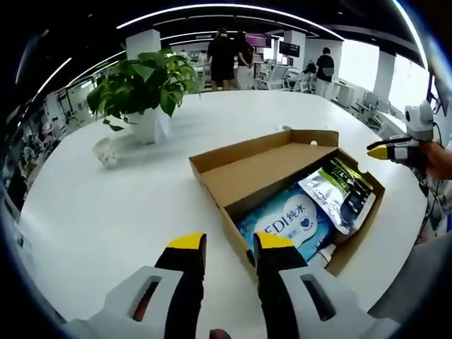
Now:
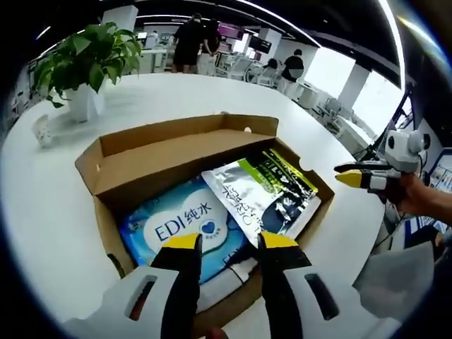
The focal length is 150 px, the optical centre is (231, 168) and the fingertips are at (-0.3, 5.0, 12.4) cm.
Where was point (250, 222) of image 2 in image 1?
[334, 214]
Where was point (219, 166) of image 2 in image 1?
[306, 176]
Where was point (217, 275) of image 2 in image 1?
[312, 257]
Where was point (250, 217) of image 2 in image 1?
[333, 211]
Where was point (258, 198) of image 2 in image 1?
[336, 197]
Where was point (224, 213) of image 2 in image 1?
[314, 211]
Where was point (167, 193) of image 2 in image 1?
[270, 200]
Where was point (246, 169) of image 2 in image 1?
[325, 177]
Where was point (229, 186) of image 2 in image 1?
[316, 190]
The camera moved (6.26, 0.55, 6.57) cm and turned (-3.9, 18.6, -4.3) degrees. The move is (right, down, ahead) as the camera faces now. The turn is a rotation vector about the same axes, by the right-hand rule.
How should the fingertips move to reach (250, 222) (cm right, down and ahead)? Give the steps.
In image 1: (334, 214)
Lens distortion: too large to triangulate
Depth by eye ≈ 15.5 cm
Right of the camera ≈ 2.1 cm
Down from the camera ≈ 5.8 cm
From the fingertips = (right, down, depth) - fingertips = (2.1, 5.8, 15.5) - (-0.3, 5.0, 12.4) = (2.4, 0.8, 3.1) cm
Would the fingertips close on that exact spot? no
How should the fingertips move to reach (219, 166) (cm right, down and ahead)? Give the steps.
In image 1: (306, 176)
Lens distortion: too large to triangulate
Depth by eye ≈ 20.8 cm
Right of the camera = (x - centre x) * depth / focal length = (219 - 231) * 20.8 / 150 = -1.7 cm
Down from the camera = (y - centre y) * depth / focal length = (166 - 168) * 20.8 / 150 = -0.3 cm
From the fingertips = (right, down, depth) - fingertips = (-1.7, -0.3, 20.8) - (-0.3, 5.0, 12.4) = (-1.4, -5.3, 8.4) cm
Would the fingertips close on that exact spot? no
